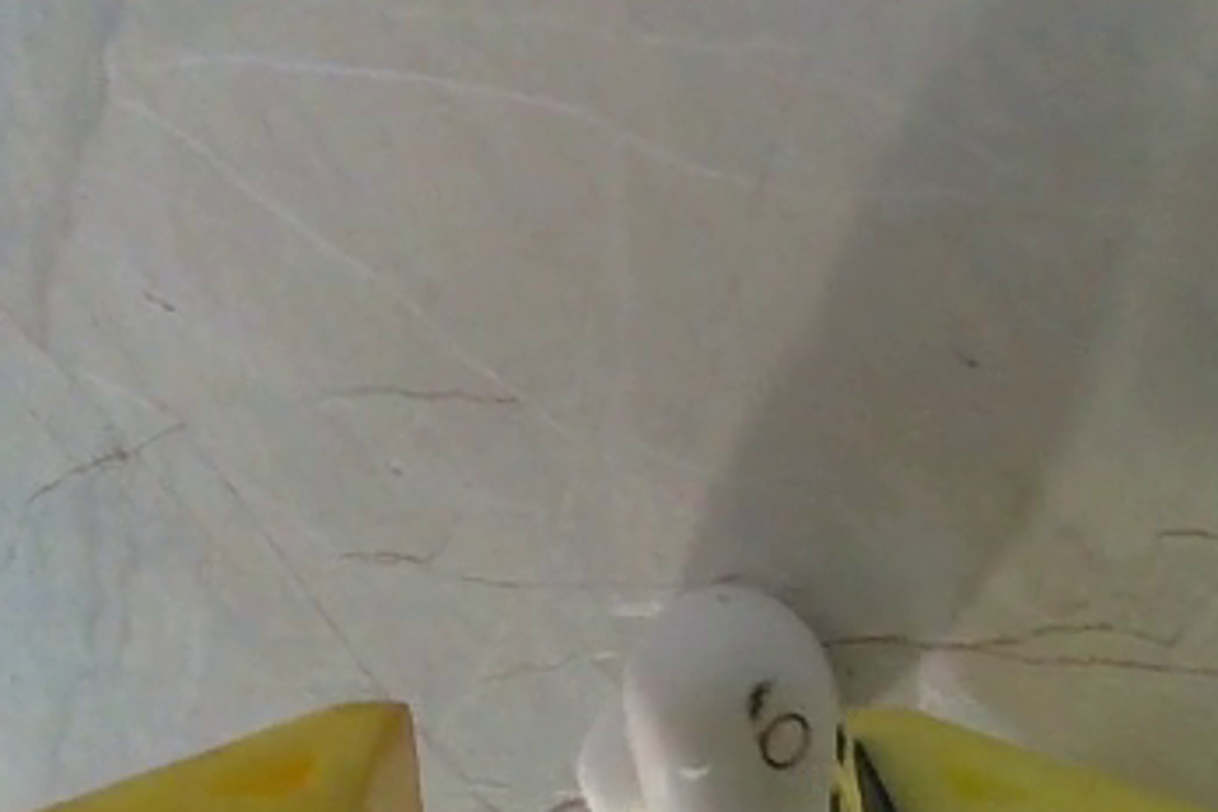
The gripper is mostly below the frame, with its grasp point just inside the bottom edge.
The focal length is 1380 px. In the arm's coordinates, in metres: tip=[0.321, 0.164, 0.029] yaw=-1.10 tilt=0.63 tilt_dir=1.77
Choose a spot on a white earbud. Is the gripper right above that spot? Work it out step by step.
White earbud: pixel (705, 764)
Where the gripper would land: (692, 717)
Offset right in the picture ≈ 0.001 m
Offset up in the picture ≈ -0.003 m
Picture right, in the arm's axes = (cos(yaw), sin(yaw)) = (cos(-1.10), sin(-1.10)) = (0.454, -0.891)
Picture up, in the arm's axes = (-sin(yaw), cos(yaw)) = (0.891, 0.454)
Move = offset right × picture right + offset up × picture up = 0.001 × (0.454, -0.891) + (-0.003) × (0.891, 0.454) = (-0.002, -0.002) m
Goal = tip + move = (0.321, 0.164) + (-0.002, -0.002) = (0.319, 0.162) m
Length of the move = √((-0.002)² + (-0.002)²) = 0.003 m
Lined up (within 0.02 m)? 0.003 < 0.02, so yes
